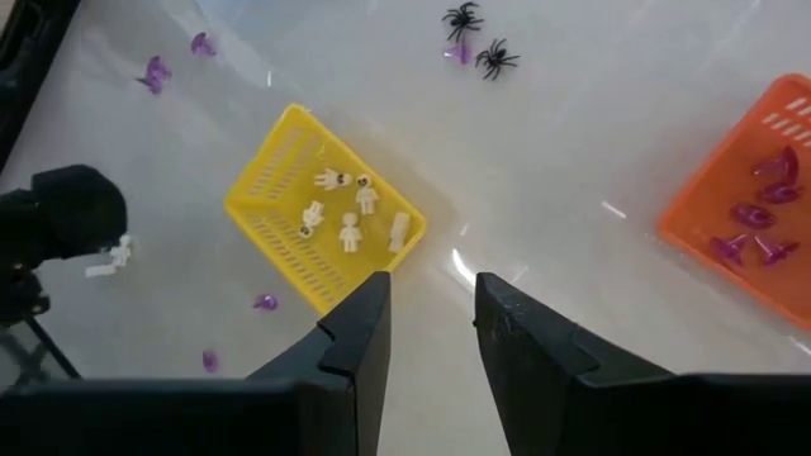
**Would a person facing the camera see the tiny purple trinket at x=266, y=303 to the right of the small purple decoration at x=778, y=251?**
yes

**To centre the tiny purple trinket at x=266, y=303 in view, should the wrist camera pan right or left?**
left

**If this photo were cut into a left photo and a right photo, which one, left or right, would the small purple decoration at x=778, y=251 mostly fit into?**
right

